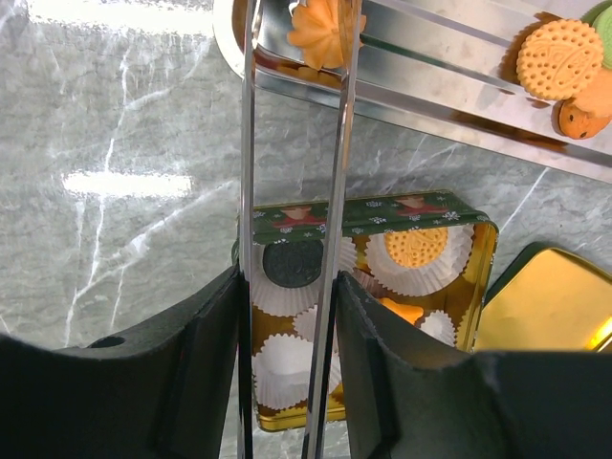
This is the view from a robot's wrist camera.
Question: If this image were rotated 180 degrees, on which side of the round orange biscuit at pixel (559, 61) would the dark cookie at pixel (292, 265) be, left or right?
[A] left
[B] right
Answer: [B] right

Question: Does the round orange biscuit sit sideways between the dark cookie and the image's right edge?
[A] no
[B] yes
Answer: [B] yes

Question: Using screen coordinates where y increases downward, is the dy needed to move a cursor from the round orange biscuit to the dark cookie positive or negative?
[A] negative
[B] positive
Answer: [B] positive

